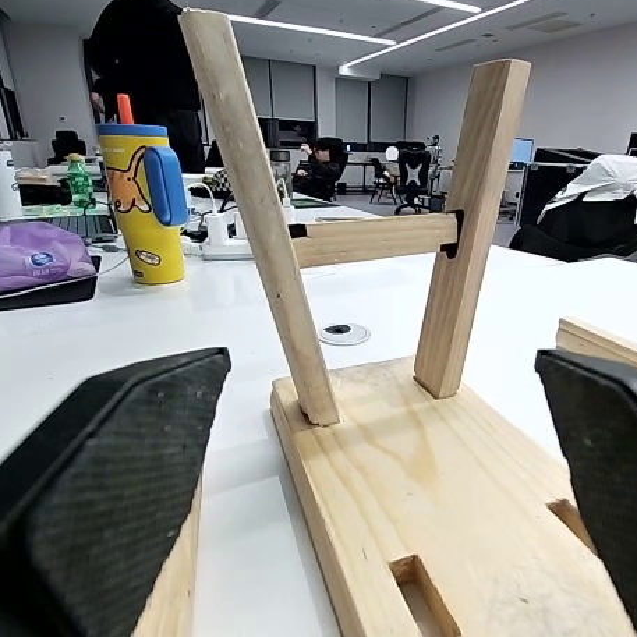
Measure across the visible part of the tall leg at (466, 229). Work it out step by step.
Real size ≈ 20.3 cm
Edges: (430, 392), (504, 61)
Apparent size = sqrt((504 - 430)^2 + (392 - 61)^2) = 339 px
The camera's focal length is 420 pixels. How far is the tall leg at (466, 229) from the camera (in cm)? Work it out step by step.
Depth = focal length * real size / apparent size = 420 * 20.3 / 339 = 25.2 cm
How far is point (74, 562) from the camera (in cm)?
5.2
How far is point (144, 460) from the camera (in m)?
0.065
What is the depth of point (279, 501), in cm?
23.3
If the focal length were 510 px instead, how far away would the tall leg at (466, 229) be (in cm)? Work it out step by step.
Depth = focal length * real size / apparent size = 510 * 20.3 / 339 = 30.5 cm
